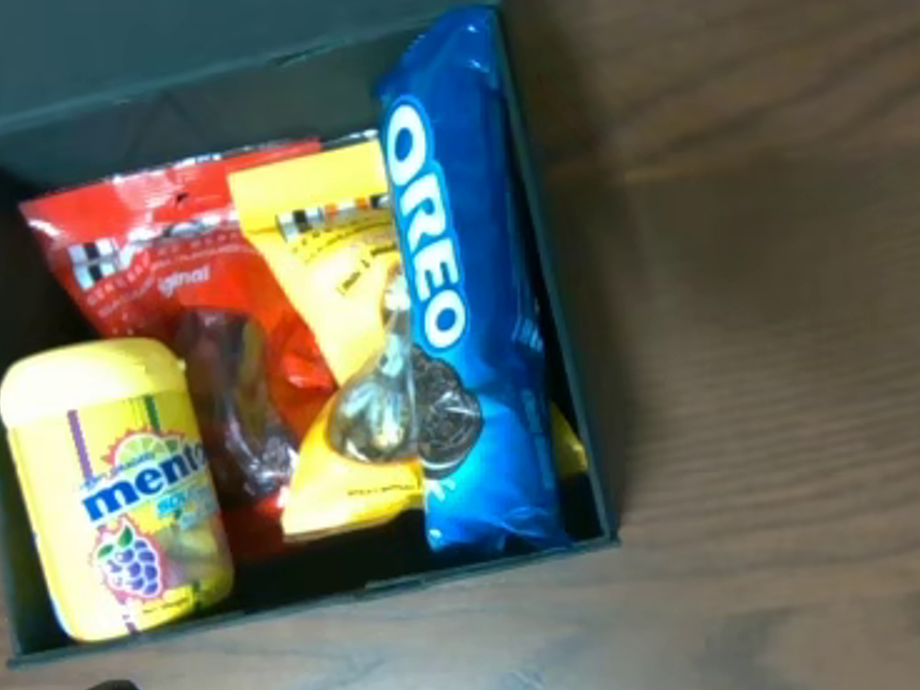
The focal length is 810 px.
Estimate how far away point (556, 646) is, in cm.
31.8
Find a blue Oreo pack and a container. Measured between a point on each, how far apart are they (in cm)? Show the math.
Blue Oreo pack: pixel (491, 506), depth: about 23.8 cm
Container: pixel (98, 413), depth: about 24.6 cm
Difference in the image plane: about 12.3 cm
Depth difference = 24.6 - 23.8 = 0.8 cm
Total distance = sqrt(difference in the image plane^2 + depth difference^2) = sqrt(12.3^2 + 0.8^2) = 12.3 cm
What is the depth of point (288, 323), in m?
0.30
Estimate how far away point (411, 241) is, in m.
0.26
